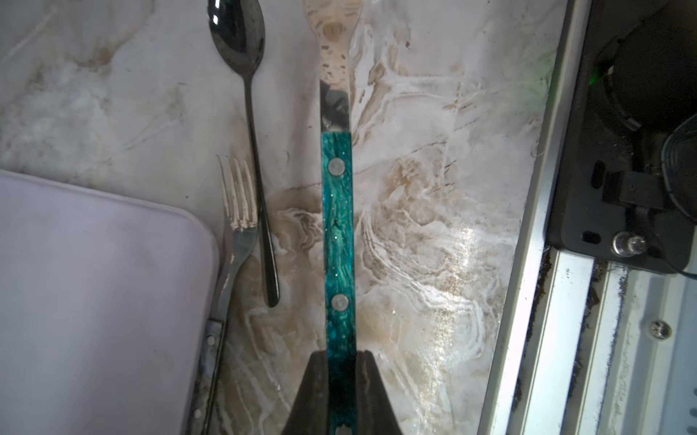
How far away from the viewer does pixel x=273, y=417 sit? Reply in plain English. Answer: The estimated depth of pixel x=273, y=417 from the camera is 16 cm.
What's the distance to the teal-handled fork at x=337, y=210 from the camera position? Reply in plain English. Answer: In camera coordinates, the teal-handled fork at x=337, y=210 has a depth of 8 cm.
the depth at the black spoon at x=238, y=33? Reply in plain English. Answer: The black spoon at x=238, y=33 has a depth from the camera of 16 cm.
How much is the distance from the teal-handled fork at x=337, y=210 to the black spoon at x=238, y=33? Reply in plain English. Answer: The vector from the teal-handled fork at x=337, y=210 to the black spoon at x=238, y=33 has a length of 16 cm.
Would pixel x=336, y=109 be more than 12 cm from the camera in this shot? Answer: No
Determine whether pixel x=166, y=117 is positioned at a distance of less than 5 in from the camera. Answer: No
